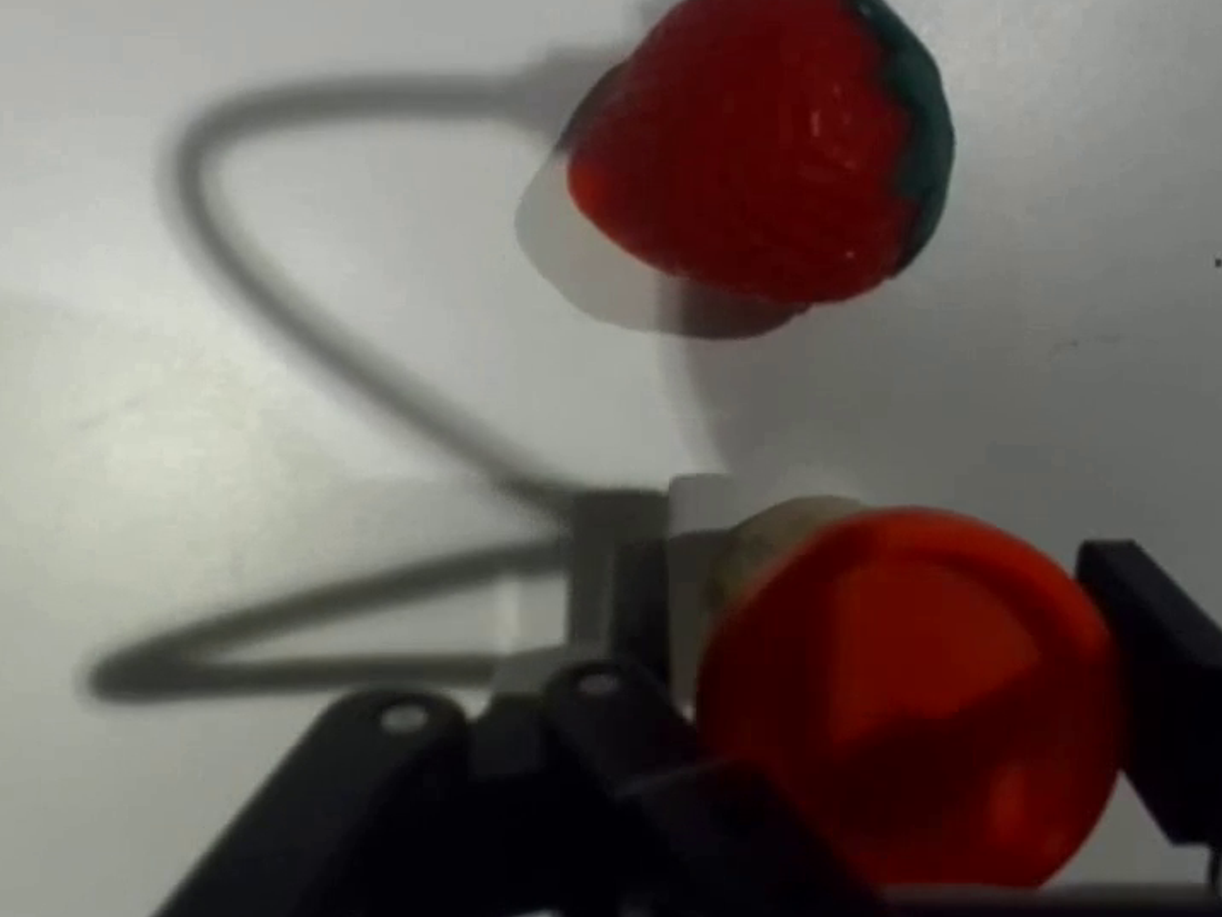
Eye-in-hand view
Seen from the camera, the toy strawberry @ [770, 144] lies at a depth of 5.8 inches.
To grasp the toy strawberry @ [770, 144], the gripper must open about 1.7 inches.
